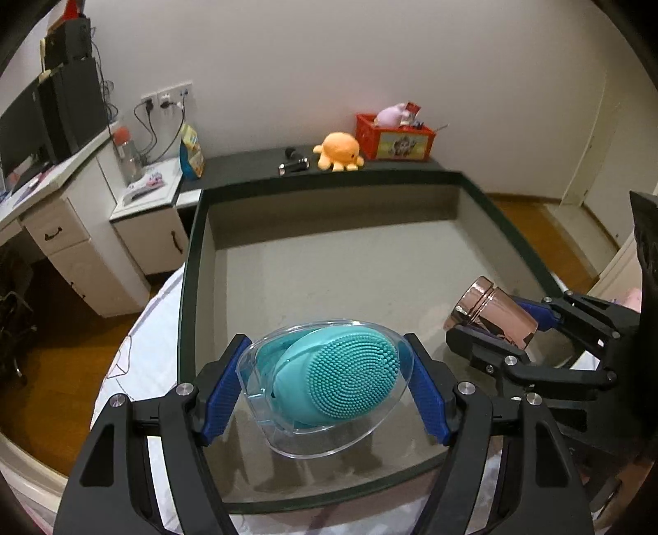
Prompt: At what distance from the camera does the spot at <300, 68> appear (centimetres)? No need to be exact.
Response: Approx. 82 cm.

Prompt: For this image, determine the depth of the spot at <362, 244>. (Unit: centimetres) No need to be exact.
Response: Approx. 24 cm.

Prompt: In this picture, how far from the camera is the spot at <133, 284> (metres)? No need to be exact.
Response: Approx. 0.87 m.

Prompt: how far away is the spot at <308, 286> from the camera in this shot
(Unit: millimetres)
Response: Approx. 205 mm.

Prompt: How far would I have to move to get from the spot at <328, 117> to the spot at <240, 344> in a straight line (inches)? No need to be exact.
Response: Approx. 47 in.

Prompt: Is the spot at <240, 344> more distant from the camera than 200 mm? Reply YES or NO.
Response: NO.

